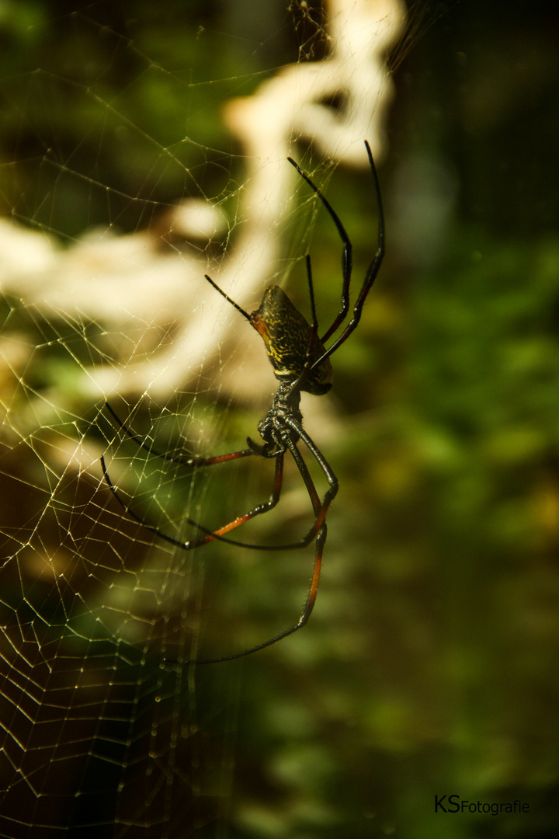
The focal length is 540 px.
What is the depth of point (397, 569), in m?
0.162
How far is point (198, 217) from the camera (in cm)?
9.0
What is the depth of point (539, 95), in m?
0.163
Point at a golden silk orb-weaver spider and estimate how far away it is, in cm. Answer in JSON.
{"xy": [285, 409], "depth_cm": 11.9}
